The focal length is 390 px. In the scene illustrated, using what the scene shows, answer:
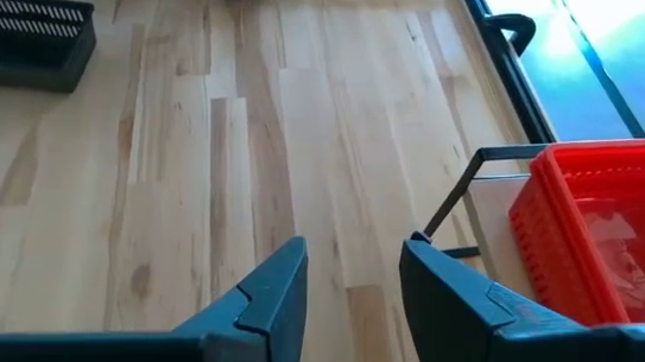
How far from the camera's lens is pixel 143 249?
0.382 metres

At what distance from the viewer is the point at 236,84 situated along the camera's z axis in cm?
50.0

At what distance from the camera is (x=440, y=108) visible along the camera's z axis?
1.728 feet

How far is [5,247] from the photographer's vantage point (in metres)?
0.366

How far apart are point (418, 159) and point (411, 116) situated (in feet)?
0.218

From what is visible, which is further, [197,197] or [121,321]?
[197,197]

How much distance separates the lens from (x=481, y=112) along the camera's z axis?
1.753 ft

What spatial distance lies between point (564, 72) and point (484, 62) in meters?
1.729

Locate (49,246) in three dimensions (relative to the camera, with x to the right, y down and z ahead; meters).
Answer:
(-0.268, 0.064, 0.372)

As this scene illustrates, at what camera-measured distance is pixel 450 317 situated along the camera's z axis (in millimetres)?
73

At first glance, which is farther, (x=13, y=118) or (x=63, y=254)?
(x=13, y=118)

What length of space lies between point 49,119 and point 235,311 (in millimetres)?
493

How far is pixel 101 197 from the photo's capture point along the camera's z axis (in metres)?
0.402

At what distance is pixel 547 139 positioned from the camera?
20.00 inches

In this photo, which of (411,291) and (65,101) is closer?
(411,291)

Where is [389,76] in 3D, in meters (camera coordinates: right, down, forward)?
(0.093, -0.147, 0.543)

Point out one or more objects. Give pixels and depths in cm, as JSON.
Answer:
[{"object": "red basket", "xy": [615, 233], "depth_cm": 27.3}]

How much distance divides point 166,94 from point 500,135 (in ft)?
1.436
